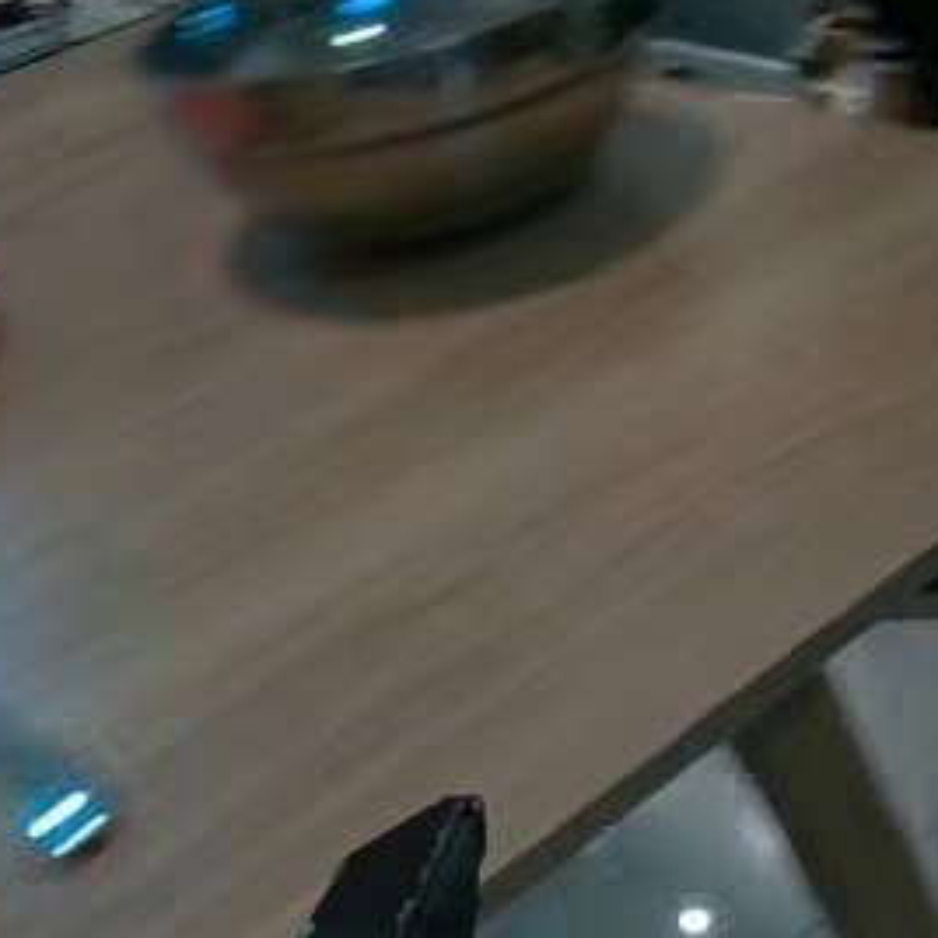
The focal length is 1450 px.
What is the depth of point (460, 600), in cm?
34.9
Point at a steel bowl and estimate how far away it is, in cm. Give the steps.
Location: (421, 82)
Edge pixels: (190, 146), (653, 9)
Apparent span = sqrt((653 - 190)^2 + (146 - 9)^2) = 483 px
Real span ≈ 15.7 cm
Distance from the camera = focal length * real span / apparent span = 1450 * 15.7 / 483 = 47.1 cm
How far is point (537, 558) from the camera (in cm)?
35.6
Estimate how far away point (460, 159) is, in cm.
45.3
